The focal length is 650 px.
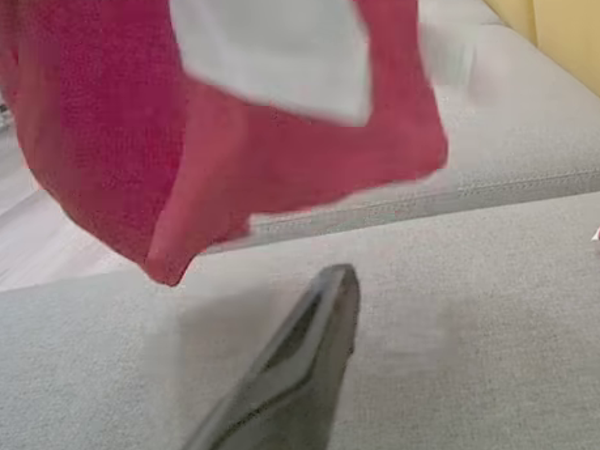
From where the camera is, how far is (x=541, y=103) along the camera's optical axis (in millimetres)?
771

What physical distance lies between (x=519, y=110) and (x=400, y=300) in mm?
485

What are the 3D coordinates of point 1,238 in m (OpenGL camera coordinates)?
(-0.762, -0.037, -1.955)

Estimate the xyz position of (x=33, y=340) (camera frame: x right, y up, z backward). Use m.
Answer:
(-0.154, -0.070, -0.438)

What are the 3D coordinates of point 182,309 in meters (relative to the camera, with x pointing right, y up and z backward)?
(-0.069, -0.052, -0.425)

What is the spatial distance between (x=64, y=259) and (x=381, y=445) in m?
1.530

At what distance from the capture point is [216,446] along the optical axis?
0.252ft

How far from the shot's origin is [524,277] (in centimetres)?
35.4

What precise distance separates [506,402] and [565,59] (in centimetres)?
108.8

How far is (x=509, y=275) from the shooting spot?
1.185 feet

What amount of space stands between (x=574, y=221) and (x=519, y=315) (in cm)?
13.5

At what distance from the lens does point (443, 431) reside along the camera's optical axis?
0.860 feet

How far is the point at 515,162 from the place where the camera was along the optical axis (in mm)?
634

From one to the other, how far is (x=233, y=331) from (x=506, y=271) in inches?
6.28

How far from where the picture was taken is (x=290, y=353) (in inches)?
3.59

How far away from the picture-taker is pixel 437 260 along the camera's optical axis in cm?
40.5

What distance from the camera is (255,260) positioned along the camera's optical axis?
18.63 inches

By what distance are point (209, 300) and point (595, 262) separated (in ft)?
0.781
